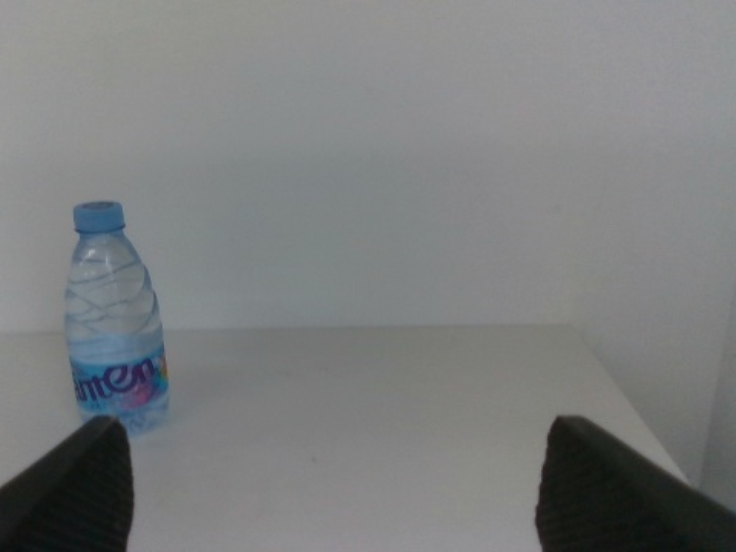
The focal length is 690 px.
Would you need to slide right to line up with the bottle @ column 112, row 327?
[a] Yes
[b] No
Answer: [b]
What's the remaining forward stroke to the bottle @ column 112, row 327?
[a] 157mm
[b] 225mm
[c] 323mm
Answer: [c]
